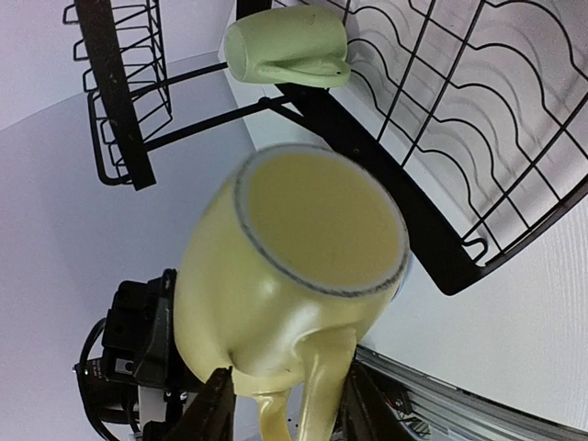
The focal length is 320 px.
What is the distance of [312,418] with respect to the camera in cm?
8.3

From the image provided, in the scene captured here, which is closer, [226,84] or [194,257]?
[194,257]

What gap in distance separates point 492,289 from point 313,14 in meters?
0.32

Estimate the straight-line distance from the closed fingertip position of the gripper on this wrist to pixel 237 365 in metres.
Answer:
0.02

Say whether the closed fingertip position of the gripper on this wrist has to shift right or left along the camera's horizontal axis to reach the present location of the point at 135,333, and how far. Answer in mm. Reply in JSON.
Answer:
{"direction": "left", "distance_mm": 99}

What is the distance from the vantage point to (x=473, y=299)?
0.952 ft

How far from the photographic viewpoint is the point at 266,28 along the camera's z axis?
9.57 inches

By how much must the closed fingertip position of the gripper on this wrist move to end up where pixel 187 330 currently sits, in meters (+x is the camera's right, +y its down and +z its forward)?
(-0.037, -0.011, 0.017)

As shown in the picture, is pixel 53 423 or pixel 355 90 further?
pixel 53 423

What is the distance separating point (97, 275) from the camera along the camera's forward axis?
1.839 ft

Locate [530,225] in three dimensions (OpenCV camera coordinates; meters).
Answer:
(0.194, 0.003, 0.201)

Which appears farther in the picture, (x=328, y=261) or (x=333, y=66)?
(x=333, y=66)

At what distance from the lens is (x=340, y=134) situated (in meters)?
0.30

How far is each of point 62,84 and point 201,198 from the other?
398 mm

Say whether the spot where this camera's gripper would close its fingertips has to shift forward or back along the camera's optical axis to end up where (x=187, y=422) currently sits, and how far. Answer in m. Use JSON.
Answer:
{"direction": "back", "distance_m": 0.031}

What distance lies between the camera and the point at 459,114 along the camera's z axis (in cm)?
22.0

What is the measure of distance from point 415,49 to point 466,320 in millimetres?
287

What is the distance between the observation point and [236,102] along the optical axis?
0.69 metres

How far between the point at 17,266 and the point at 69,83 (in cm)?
40.0

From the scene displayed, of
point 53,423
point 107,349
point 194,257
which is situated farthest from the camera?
point 53,423

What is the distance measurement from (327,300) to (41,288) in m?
0.69

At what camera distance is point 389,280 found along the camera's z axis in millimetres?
82

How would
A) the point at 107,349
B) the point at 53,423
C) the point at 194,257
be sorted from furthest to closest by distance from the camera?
the point at 53,423, the point at 107,349, the point at 194,257

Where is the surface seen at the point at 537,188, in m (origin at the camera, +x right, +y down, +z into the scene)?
(0.189, -0.024, 0.186)

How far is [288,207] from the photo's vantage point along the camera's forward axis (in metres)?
0.08

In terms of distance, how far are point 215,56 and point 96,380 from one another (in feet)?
2.34

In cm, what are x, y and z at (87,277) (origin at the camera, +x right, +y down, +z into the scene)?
(-40.9, 11.6, 55.2)
